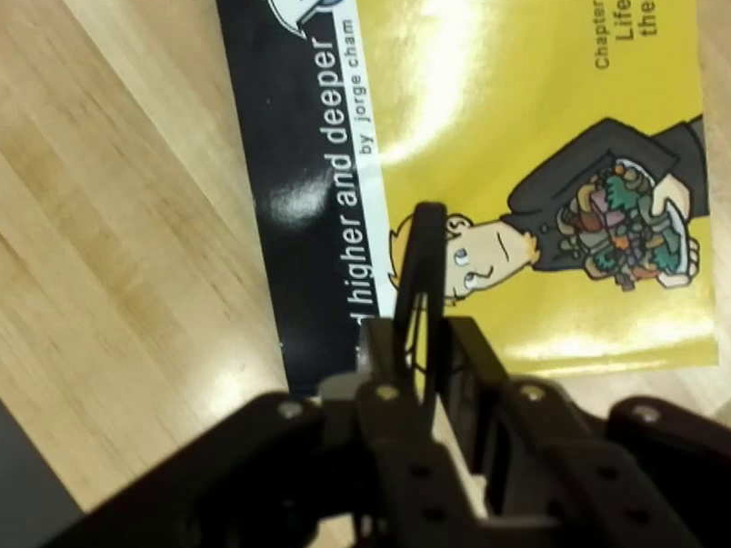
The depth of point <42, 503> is 1.57 meters.
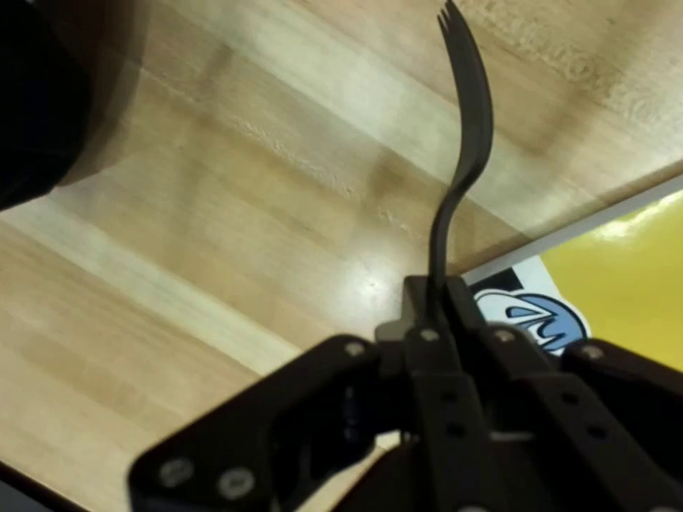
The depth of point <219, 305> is 0.25 meters.
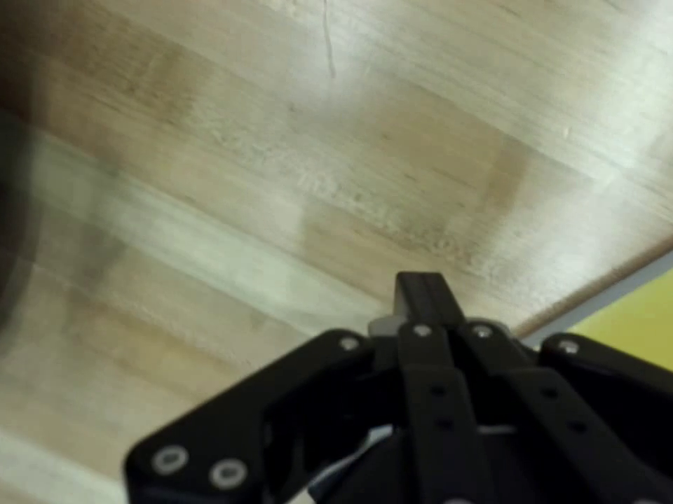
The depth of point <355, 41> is 0.18 meters.
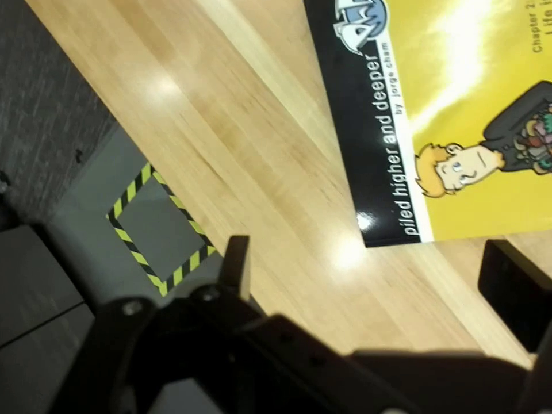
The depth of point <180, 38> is 0.43 meters.
